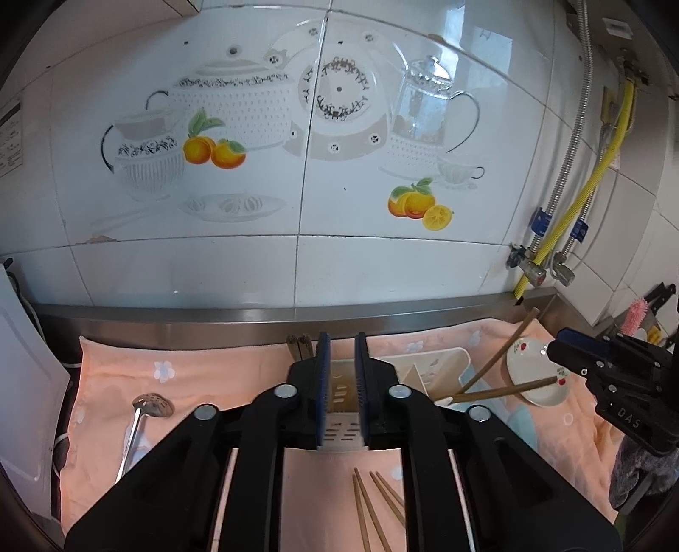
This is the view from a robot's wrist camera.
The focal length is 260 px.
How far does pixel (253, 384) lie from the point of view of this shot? ~34.0 centimetres
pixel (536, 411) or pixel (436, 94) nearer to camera pixel (436, 94)
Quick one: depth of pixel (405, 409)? ~7.0 centimetres
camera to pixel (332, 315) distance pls ~35.9 centimetres
